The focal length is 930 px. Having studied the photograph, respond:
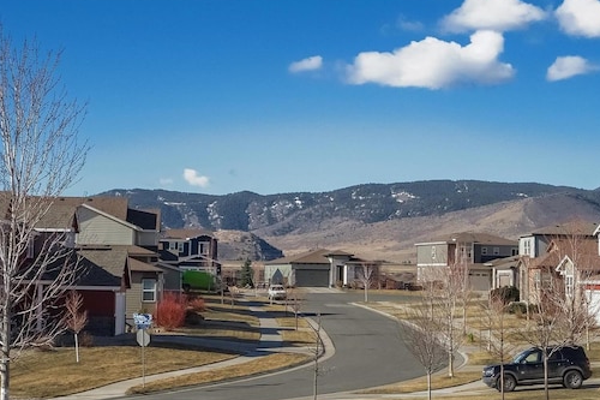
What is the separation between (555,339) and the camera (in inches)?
1739

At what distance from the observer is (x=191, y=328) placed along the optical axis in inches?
2547

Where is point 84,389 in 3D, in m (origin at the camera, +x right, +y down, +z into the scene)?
(-9.61, 8.47, 41.69)

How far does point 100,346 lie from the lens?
1952 inches

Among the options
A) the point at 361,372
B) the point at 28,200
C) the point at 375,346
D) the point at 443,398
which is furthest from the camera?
the point at 375,346

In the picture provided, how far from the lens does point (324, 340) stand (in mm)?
61492

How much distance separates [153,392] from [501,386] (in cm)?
1562

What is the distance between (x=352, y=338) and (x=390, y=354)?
838 centimetres

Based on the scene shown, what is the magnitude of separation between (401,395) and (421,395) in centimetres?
93

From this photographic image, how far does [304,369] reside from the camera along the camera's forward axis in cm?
4906

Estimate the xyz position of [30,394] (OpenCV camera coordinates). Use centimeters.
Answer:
(-1163, 840, 4037)

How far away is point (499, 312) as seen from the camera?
49.3 metres

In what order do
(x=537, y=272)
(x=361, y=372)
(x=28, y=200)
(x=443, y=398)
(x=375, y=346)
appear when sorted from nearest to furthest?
(x=28, y=200), (x=443, y=398), (x=361, y=372), (x=375, y=346), (x=537, y=272)

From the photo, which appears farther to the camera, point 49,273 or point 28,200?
point 49,273

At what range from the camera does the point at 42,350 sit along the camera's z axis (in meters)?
47.3

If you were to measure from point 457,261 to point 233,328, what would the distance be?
18.2m

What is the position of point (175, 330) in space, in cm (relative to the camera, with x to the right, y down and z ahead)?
(-818, 863, 6147)

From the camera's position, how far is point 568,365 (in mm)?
37886

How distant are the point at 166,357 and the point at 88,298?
22.4ft

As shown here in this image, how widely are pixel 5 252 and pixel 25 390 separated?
22.0 meters

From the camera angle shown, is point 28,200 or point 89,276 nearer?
point 28,200

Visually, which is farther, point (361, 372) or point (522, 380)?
point (361, 372)

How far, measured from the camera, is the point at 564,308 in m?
45.0
